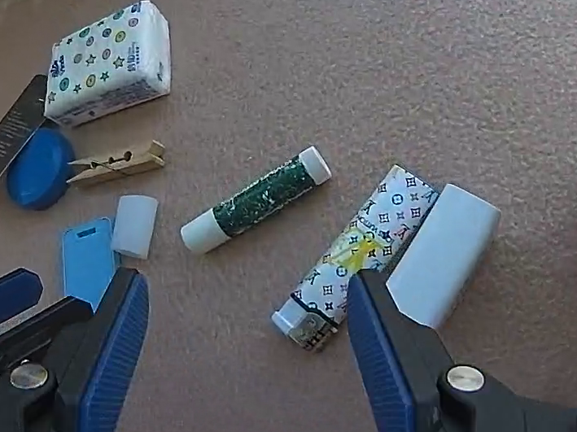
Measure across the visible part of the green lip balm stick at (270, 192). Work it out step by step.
Real span: about 7.1 cm
Edges: (186, 246), (323, 160)
Apparent span = sqrt((323 - 186)^2 + (246 - 160)^2) = 162 px
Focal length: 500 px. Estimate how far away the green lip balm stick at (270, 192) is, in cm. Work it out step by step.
Depth = focal length * real span / apparent span = 500 * 7.1 / 162 = 21.9 cm
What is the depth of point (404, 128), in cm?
21.1
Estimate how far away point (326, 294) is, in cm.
18.9
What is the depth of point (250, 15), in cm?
27.2
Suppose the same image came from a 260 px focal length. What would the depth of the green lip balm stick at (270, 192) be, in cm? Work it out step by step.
Depth = focal length * real span / apparent span = 260 * 7.1 / 162 = 11.4 cm
